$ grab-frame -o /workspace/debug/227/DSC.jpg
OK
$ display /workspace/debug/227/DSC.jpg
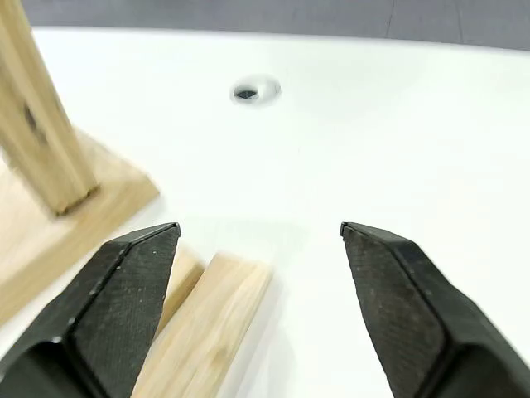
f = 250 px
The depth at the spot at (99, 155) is 9.0 inches.
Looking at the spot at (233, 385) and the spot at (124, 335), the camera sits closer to the spot at (124, 335).
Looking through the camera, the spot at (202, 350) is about 5.7 inches away.
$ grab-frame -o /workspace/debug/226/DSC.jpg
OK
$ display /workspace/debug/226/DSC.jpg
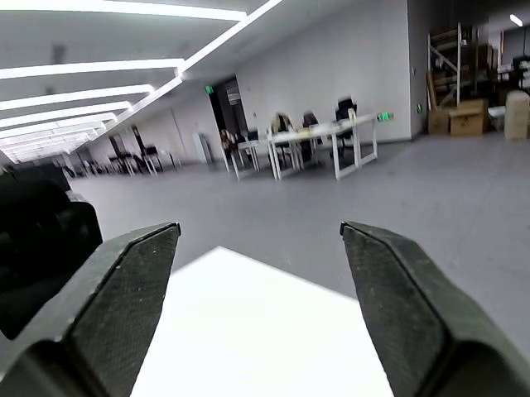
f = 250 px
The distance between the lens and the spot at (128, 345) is 2.6 inches.
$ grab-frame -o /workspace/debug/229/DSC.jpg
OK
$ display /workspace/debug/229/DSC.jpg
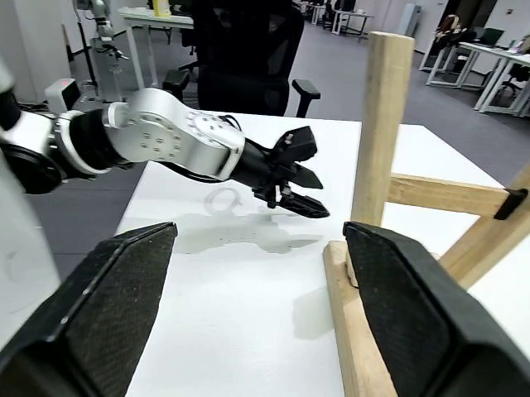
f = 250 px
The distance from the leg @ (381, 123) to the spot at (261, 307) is 8.2 inches.
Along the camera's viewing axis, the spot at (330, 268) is 11.7 inches out.
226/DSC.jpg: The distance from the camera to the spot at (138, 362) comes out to 2.8 inches.
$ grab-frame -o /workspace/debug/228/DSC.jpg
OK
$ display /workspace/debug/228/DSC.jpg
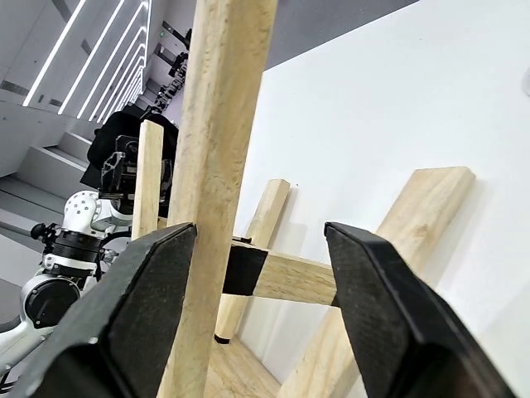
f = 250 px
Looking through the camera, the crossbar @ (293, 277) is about 6.3 inches away.
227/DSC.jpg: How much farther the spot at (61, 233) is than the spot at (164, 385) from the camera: 1.6 inches.
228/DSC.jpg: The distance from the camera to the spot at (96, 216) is 15.3 inches.
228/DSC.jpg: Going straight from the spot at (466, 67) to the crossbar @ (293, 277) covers 10.3 inches.
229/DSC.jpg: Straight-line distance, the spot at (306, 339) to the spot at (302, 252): 4.4 inches.
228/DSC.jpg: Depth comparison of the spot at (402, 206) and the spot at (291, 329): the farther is the spot at (291, 329).
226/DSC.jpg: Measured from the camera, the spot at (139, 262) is 2.9 inches away.
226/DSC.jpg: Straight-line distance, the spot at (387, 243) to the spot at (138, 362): 3.1 inches.
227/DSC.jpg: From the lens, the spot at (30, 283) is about 6.7 inches away.
